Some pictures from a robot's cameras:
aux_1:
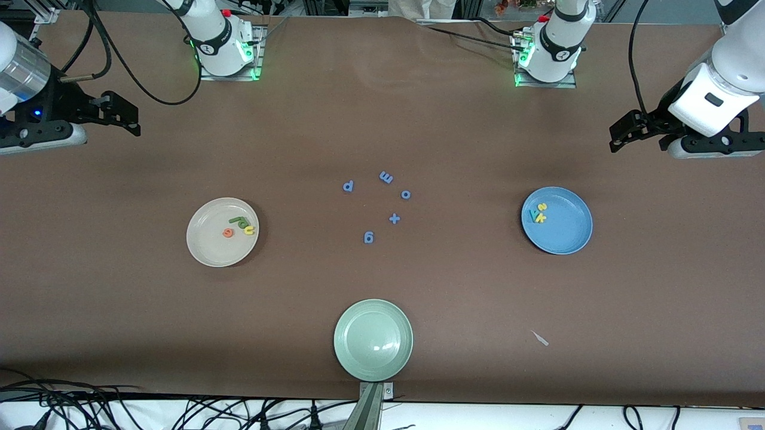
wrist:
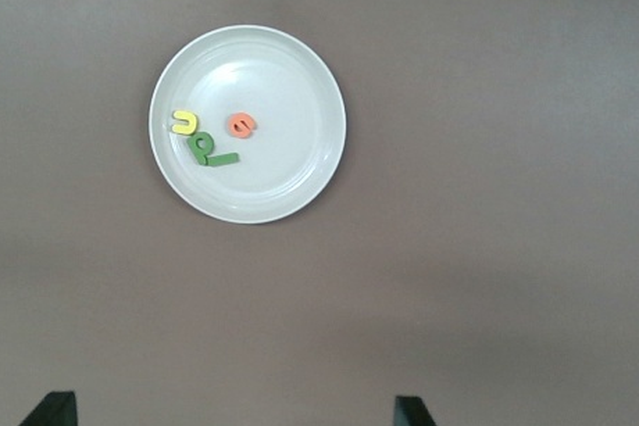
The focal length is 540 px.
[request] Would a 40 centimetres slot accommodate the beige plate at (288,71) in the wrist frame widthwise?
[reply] yep
